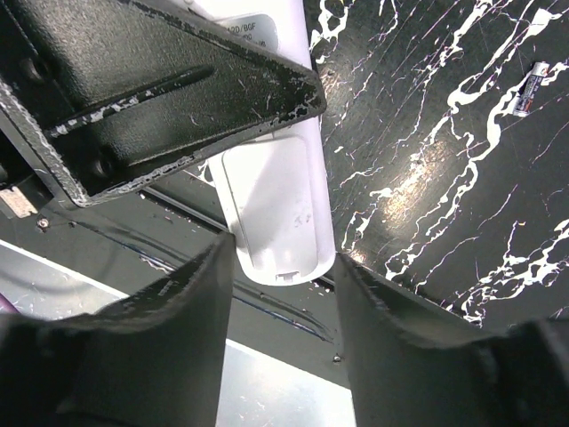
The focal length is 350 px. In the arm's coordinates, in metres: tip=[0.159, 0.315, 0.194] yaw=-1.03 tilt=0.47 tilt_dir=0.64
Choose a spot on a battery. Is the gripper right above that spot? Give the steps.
Battery: pixel (540, 67)
Spot straight below the gripper: (283, 262)
Gap right in the image ≈ 0.196 m
Gap up in the image ≈ 0.077 m
Image right, in the arm's axes = (cos(yaw), sin(yaw)) = (cos(-1.03), sin(-1.03)) = (0.515, -0.857)
Image up, in the arm's axes = (-sin(yaw), cos(yaw)) = (0.857, 0.515)
Move = gap right × image right + gap up × image up = 0.196 × (0.515, -0.857) + 0.077 × (0.857, 0.515) = (0.167, -0.128) m
New position = tip + move = (0.159, 0.315) + (0.167, -0.128) = (0.326, 0.187) m
Length of the move = √(0.167² + (-0.128)²) = 0.210 m
Lined up (within 0.02 m)? 0.210 ≥ 0.02, so no
